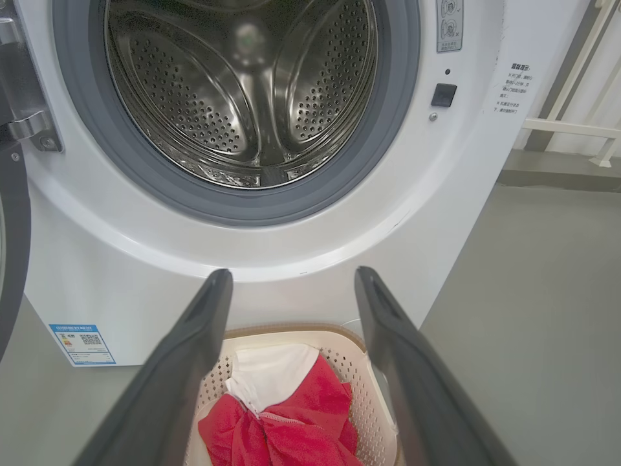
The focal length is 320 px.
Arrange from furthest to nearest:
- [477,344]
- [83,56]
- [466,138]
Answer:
1. [477,344]
2. [466,138]
3. [83,56]

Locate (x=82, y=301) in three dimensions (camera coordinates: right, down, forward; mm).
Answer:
(-314, 95, 406)

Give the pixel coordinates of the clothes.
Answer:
(292, 413)

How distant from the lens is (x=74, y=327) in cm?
43.3

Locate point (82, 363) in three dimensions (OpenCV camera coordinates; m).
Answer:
(-0.379, 0.217, 0.483)

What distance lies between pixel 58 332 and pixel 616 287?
1479mm

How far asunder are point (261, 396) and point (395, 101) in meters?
0.42

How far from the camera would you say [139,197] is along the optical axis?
36.6 cm

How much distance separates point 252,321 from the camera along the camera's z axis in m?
0.49

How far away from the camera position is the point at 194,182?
0.39 m

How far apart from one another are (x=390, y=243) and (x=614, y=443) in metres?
0.63

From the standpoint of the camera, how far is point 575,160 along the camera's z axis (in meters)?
1.44

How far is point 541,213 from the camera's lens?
51.18 inches

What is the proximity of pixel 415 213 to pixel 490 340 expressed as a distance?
1.666 feet

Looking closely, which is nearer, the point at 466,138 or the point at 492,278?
the point at 466,138

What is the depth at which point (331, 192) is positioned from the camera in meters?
0.41

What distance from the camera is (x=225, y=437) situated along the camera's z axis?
1.459ft

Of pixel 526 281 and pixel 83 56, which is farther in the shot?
pixel 526 281
